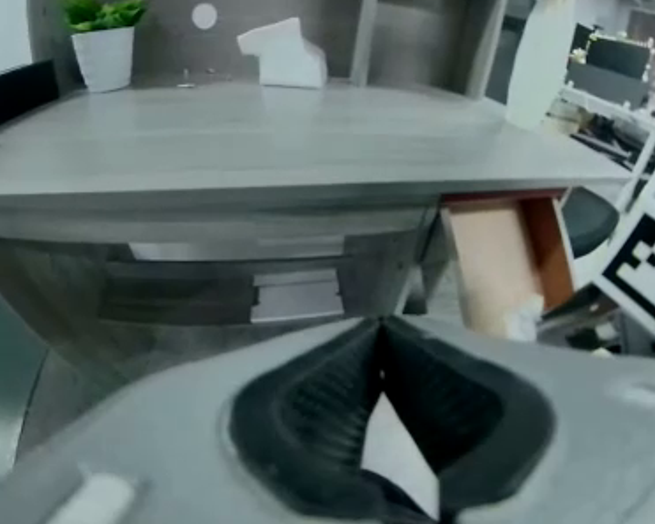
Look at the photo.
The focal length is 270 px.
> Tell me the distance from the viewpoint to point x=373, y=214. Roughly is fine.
~24 cm
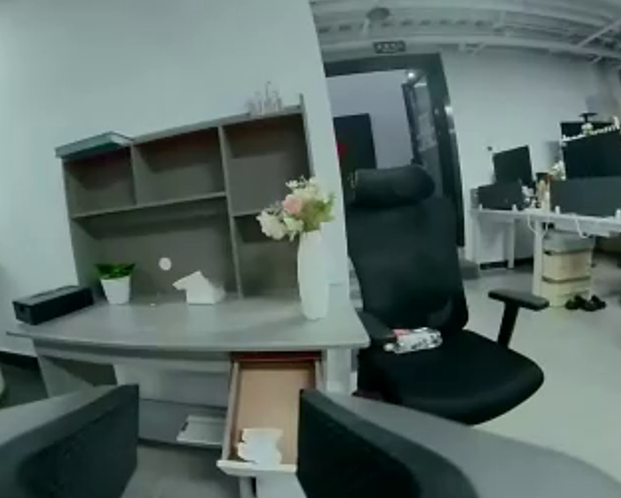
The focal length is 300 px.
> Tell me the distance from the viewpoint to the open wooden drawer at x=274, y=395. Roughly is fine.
~65 cm
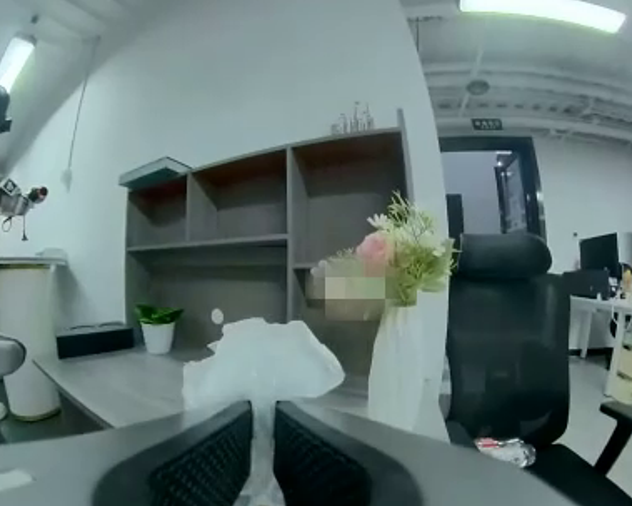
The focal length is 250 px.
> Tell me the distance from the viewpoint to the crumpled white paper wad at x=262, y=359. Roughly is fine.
~10 cm
